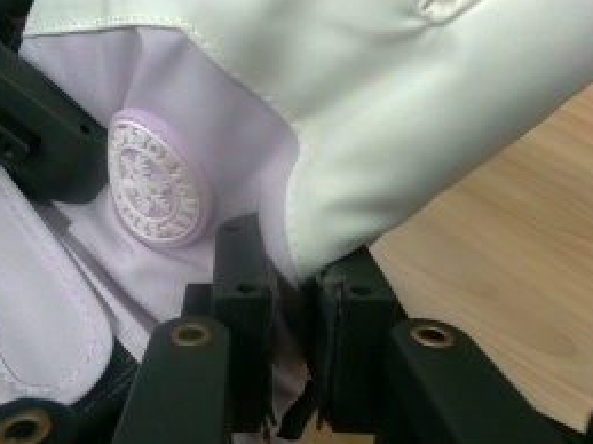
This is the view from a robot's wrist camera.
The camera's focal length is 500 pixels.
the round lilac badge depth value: 3.4 in.
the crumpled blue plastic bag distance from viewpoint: Not in frame.
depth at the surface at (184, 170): 3.3 in.
